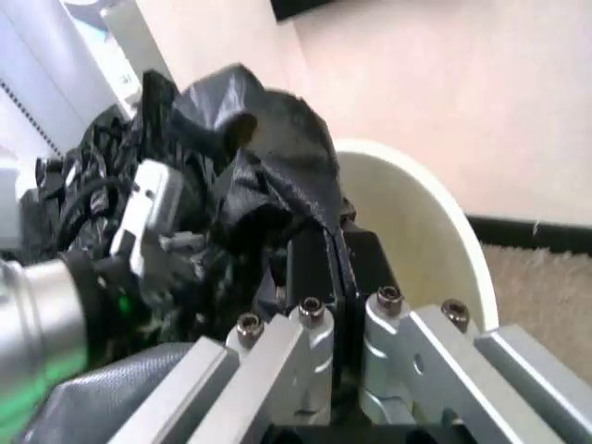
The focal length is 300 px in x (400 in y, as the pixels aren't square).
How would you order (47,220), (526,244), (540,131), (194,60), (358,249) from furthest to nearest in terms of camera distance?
(47,220) > (194,60) > (526,244) > (540,131) > (358,249)

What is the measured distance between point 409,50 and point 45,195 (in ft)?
3.66

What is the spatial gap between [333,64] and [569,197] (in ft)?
1.44

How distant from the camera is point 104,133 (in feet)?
3.14

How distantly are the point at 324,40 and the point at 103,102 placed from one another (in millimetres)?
1065

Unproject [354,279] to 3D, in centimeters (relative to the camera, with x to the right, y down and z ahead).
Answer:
(2.0, 1.4, 9.8)

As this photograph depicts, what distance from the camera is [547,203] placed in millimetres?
524

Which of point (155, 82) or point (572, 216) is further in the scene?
point (155, 82)

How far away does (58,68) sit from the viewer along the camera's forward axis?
1078 mm

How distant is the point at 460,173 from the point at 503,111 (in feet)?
0.38

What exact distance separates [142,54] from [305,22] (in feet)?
2.41

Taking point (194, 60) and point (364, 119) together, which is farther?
point (194, 60)

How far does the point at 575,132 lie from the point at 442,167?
18.9cm

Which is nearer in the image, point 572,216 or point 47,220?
point 572,216

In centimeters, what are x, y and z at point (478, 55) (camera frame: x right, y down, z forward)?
(27.7, -18.8, 44.4)

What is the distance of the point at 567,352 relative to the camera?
0.48 meters

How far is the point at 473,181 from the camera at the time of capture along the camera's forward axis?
0.56 metres

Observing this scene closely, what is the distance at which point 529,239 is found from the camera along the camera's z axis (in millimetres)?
575

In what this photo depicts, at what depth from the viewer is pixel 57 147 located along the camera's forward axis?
3.662 feet

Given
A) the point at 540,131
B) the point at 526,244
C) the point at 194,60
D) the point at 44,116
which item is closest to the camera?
the point at 540,131

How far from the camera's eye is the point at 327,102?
60.9 centimetres

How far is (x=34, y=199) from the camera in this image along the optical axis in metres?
1.03

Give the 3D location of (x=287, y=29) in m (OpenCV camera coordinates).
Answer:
(-0.011, -0.270, 0.557)
